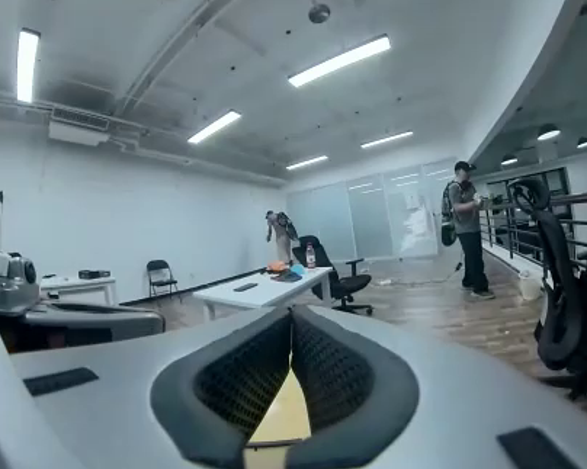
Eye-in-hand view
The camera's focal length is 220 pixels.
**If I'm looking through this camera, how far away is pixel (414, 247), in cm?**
Around 526.1 centimetres.

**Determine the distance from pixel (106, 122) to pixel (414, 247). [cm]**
Around 696.2 centimetres.

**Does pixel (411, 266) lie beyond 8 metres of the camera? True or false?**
False.

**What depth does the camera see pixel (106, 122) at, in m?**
Around 2.543 metres.

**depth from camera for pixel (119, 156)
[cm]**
Around 335.0 centimetres.

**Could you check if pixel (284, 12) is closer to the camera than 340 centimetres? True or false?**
True.

